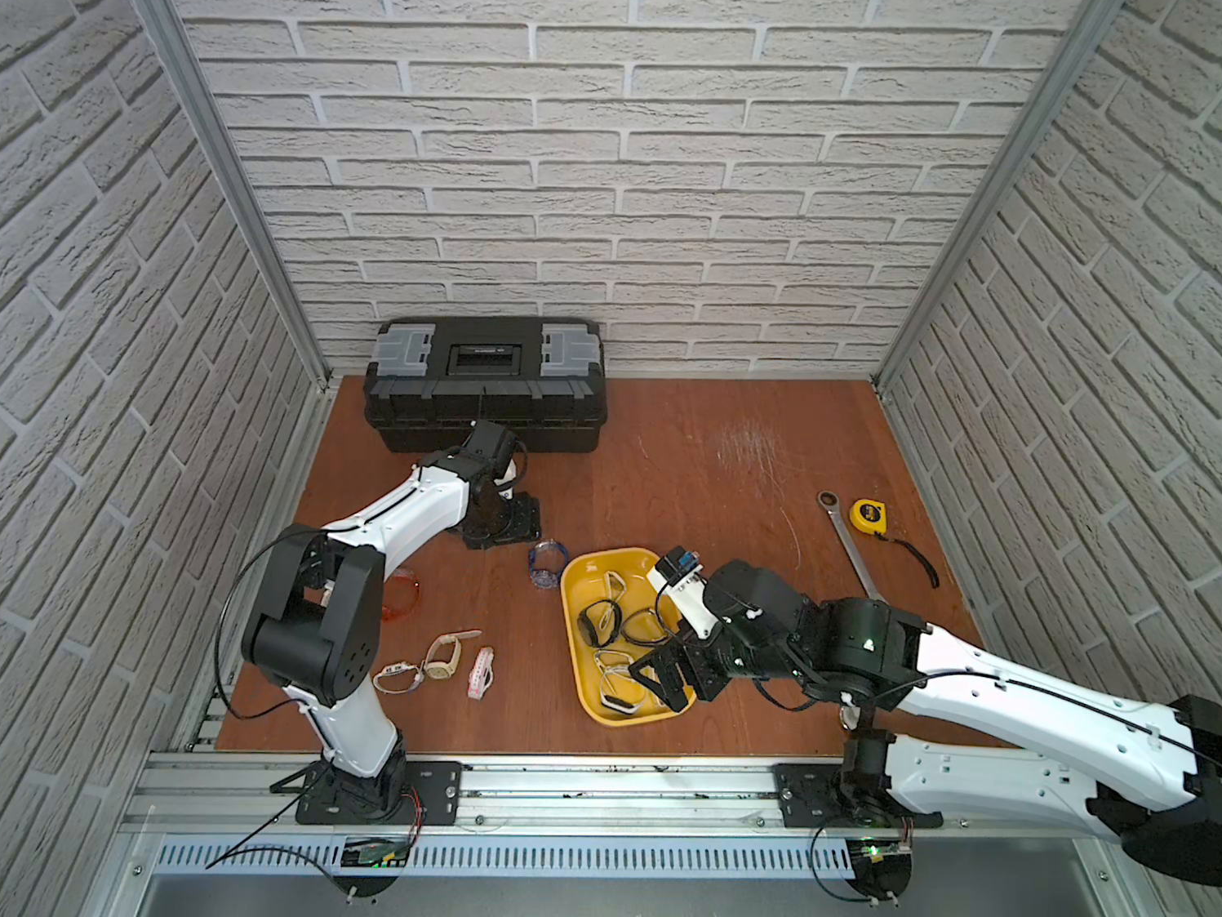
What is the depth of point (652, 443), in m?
1.12
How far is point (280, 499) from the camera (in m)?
1.10
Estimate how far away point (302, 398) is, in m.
1.21
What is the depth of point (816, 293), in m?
1.12
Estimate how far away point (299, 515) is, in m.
1.03
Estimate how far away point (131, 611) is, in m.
0.74
